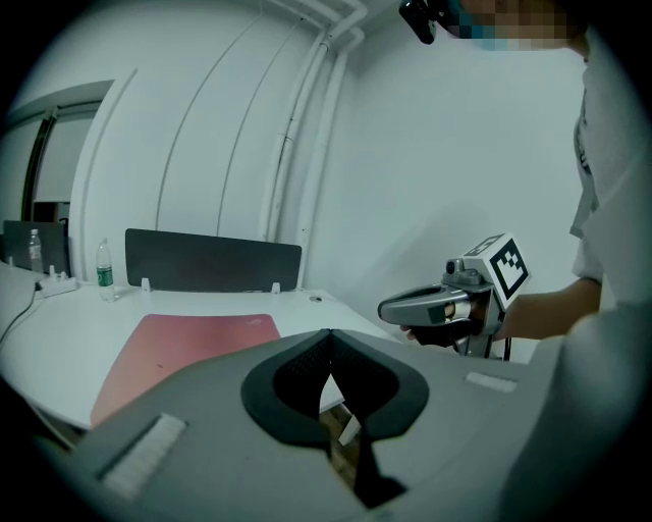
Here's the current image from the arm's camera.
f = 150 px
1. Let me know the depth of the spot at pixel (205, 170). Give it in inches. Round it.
21
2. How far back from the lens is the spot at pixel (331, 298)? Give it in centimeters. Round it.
82
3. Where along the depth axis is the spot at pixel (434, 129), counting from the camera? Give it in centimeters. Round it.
46
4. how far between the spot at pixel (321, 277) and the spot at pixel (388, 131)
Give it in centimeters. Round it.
93
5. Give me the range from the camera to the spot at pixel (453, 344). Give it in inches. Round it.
6
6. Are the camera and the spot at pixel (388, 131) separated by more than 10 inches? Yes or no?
yes
